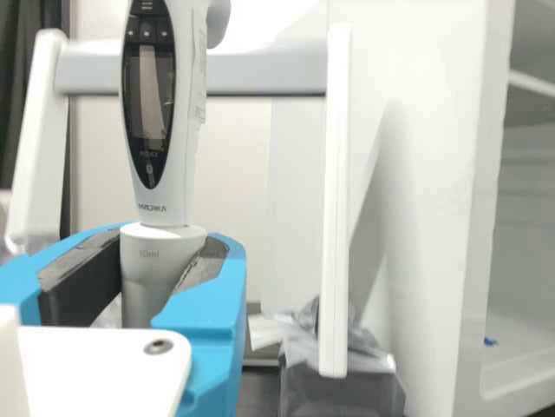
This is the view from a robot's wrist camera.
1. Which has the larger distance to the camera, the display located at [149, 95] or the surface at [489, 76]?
The surface at [489, 76]
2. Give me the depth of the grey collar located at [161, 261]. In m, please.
Approx. 0.114 m
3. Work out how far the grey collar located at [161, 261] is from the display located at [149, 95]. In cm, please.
Approx. 4.8 cm
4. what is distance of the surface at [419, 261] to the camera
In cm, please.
Approx. 33.9 cm
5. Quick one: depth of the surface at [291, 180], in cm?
Approx. 54.3 cm
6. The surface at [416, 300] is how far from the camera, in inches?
Approx. 13.4 in
